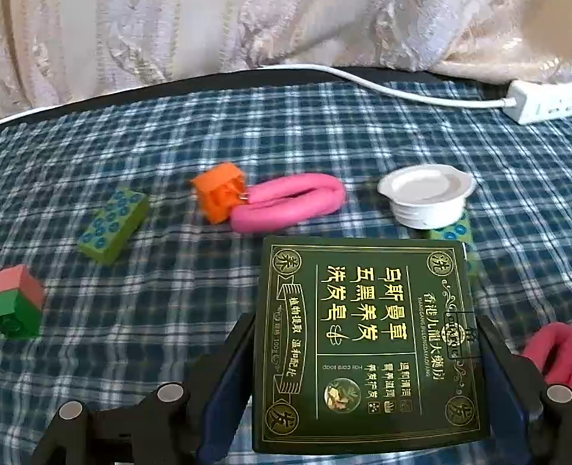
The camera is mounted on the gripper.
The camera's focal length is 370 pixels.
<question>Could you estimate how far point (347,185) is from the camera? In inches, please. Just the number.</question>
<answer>11.0</answer>
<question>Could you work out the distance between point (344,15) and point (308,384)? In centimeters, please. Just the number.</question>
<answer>37.0</answer>
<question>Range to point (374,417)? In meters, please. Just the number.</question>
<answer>0.084</answer>
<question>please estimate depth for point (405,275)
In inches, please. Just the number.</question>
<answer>4.0</answer>
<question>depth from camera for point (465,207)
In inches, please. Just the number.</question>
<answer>10.1</answer>
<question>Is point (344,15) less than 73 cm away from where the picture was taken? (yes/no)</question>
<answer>Yes.</answer>
